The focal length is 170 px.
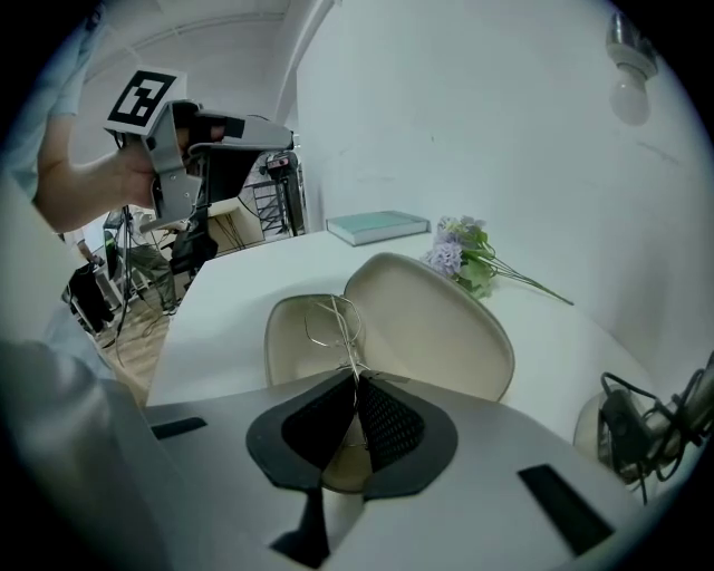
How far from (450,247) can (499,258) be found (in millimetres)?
204

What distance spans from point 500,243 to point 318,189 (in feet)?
4.150

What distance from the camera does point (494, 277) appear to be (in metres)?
0.257

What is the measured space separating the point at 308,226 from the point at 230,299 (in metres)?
1.764

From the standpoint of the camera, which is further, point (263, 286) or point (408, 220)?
point (408, 220)

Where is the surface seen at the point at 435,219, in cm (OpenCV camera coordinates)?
(21.1, -18.4, 41.9)

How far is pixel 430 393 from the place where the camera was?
73 mm

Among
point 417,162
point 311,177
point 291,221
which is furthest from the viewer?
point 311,177

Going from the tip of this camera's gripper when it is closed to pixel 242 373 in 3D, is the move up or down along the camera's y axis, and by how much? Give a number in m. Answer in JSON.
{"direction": "down", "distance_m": 0.035}

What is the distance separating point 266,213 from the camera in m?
2.465

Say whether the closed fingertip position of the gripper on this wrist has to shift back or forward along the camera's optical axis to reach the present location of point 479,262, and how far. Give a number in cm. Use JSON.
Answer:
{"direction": "forward", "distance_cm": 10.8}

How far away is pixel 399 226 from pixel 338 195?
668 mm

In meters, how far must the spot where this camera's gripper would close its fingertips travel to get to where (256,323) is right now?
0.153

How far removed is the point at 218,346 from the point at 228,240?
2954 mm

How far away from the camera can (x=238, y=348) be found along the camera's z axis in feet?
0.537

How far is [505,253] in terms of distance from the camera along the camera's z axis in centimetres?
28.3

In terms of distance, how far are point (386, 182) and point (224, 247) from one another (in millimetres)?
2852

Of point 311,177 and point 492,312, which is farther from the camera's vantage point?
point 311,177

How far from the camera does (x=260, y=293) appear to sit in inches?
9.62

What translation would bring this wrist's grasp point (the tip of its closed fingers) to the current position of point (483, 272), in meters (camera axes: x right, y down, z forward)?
(0.194, -0.074, 0.111)

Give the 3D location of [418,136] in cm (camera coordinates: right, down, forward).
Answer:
(16.6, -41.2, 35.7)

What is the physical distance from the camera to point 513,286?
23.5 centimetres

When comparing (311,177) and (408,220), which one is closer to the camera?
(408,220)

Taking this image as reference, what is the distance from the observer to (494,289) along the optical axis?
9.10 inches

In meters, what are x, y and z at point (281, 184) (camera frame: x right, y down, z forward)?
(-0.513, -0.685, 0.975)

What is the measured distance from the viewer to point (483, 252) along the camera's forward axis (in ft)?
0.683

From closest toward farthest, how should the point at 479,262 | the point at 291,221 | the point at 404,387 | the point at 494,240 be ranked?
the point at 404,387 < the point at 479,262 < the point at 494,240 < the point at 291,221
